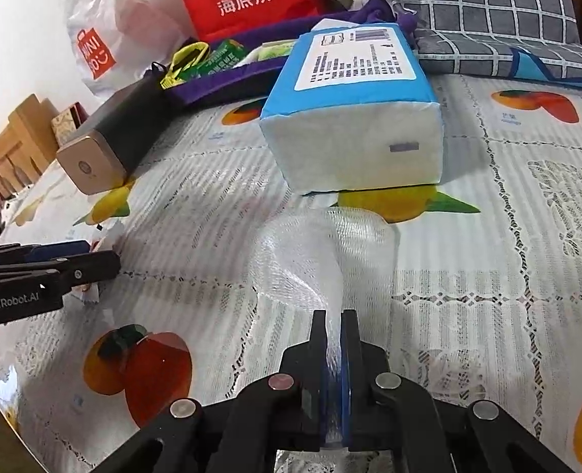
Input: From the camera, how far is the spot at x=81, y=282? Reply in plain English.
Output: The depth is 0.161 m.
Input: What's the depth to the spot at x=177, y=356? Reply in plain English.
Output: Around 0.138 m.
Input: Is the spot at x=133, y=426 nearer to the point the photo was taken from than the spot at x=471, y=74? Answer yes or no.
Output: Yes
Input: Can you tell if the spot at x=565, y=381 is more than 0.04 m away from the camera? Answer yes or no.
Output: Yes
